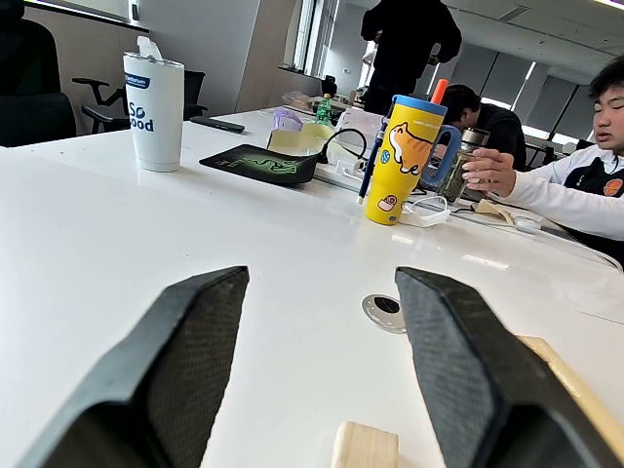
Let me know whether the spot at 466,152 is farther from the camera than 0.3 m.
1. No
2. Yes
2. Yes
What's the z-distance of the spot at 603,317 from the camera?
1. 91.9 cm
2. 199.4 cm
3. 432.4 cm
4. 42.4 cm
4. 42.4 cm
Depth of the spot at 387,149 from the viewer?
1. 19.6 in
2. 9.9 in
1. 19.6 in
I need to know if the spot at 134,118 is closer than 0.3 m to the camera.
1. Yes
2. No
2. No
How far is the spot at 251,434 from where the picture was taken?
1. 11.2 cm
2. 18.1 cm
2. 18.1 cm
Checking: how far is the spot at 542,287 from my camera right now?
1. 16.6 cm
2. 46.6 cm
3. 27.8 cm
2. 46.6 cm
